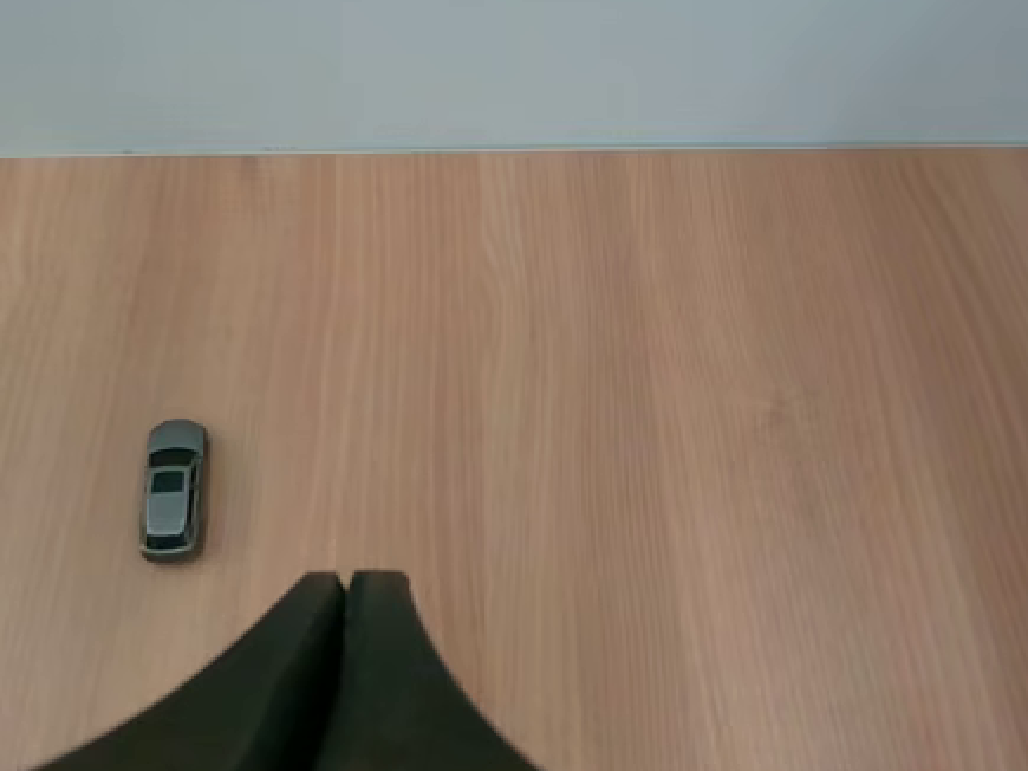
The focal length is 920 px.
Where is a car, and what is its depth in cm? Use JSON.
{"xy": [178, 443], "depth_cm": 42.0}
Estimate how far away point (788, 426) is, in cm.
43.6
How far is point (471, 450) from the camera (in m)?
0.433
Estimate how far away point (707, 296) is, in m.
0.472
